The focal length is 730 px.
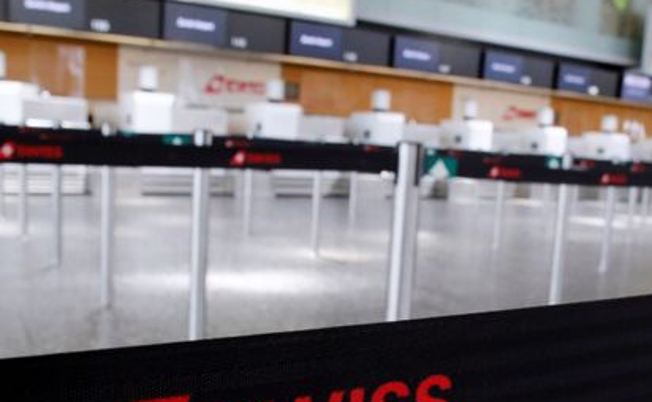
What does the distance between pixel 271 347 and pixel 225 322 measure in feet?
7.21

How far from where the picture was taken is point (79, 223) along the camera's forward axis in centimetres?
576

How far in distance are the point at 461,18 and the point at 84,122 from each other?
649 centimetres

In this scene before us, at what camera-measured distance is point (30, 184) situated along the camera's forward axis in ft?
26.4

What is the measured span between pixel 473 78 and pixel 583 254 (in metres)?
5.55

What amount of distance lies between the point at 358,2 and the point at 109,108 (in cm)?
359

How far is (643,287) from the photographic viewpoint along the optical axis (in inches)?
158

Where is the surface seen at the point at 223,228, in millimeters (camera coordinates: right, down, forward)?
(-802, 228, 5903)

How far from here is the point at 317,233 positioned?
4.78m

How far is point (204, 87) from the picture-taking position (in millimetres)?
9236

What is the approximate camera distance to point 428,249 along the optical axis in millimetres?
5158

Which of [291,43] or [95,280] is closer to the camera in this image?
[95,280]

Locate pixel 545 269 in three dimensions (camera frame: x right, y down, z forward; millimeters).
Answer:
(1392, 436, 4508)

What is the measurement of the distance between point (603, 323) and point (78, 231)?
4.78 m

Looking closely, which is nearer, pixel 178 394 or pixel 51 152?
pixel 178 394

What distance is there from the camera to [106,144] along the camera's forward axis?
2.26 meters

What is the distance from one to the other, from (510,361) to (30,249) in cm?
401

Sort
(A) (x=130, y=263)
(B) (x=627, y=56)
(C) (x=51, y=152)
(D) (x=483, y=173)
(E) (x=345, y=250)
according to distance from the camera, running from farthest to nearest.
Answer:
(B) (x=627, y=56) > (E) (x=345, y=250) > (A) (x=130, y=263) > (D) (x=483, y=173) > (C) (x=51, y=152)

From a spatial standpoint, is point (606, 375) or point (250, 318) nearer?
point (606, 375)

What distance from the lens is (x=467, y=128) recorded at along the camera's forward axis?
20.5ft

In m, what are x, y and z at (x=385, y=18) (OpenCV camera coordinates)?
(0.80, -2.38, 9.74)

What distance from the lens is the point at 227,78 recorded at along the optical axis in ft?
30.7

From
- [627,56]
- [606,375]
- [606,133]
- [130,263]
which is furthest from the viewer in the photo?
[627,56]
